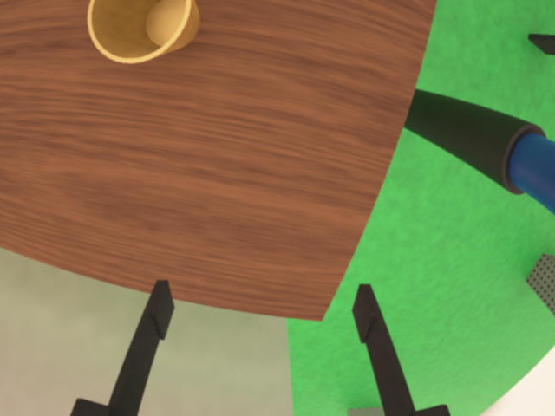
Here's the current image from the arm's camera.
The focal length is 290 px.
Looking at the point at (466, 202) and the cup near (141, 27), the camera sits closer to the cup near (141, 27).
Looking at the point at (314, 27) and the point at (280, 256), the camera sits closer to the point at (314, 27).
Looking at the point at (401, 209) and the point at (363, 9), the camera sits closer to the point at (363, 9).
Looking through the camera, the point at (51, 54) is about 20.3cm away.
